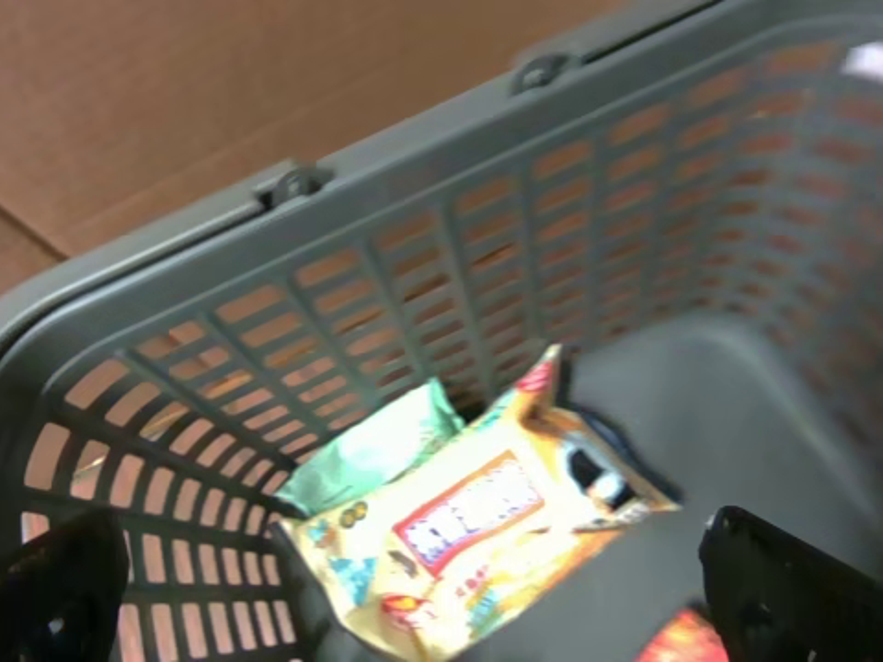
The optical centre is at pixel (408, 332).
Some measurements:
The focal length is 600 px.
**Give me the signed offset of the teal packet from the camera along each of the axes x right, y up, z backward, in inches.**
-0.3, -2.5, -14.3

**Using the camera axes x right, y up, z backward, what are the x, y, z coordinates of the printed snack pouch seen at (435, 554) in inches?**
0.6, -5.1, -13.8

